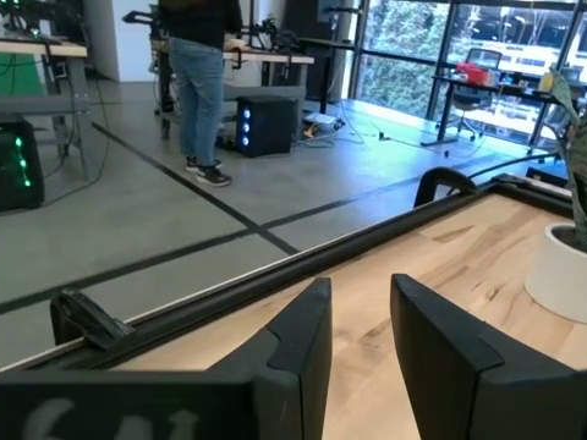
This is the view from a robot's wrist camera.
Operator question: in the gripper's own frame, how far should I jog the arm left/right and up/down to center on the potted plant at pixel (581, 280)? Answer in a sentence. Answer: It's 10.0 inches to the right and 5.3 inches down.
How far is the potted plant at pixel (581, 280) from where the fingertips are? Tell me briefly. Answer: My estimate: 15.3 inches.
